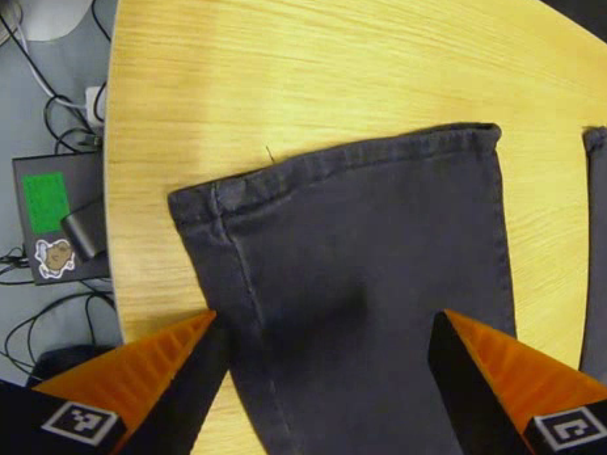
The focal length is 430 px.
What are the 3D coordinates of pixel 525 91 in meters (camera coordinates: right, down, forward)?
(0.172, -0.115, 0.276)

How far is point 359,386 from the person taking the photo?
191mm

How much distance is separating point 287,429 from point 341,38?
215mm

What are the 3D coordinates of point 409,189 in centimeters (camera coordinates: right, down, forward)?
(5.3, -2.1, 20.3)

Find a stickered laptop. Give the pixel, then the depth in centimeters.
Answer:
(58,217), 47.9 centimeters

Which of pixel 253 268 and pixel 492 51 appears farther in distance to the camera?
pixel 492 51

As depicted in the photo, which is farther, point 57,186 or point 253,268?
point 57,186

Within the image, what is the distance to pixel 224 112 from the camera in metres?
0.162

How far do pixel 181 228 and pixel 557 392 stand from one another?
137 millimetres

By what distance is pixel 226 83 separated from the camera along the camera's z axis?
0.528 feet

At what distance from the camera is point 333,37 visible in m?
0.186

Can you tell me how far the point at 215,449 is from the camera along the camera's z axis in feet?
0.535

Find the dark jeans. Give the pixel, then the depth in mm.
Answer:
[359,308], 190 mm

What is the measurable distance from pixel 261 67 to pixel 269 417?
174mm

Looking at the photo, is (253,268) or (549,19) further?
(549,19)

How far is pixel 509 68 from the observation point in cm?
26.5

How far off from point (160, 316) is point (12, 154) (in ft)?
2.843

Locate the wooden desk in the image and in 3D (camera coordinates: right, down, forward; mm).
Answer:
[294,32], at (-6, -102, 175)

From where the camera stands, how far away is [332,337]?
0.183 m

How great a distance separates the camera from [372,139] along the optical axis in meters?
0.191
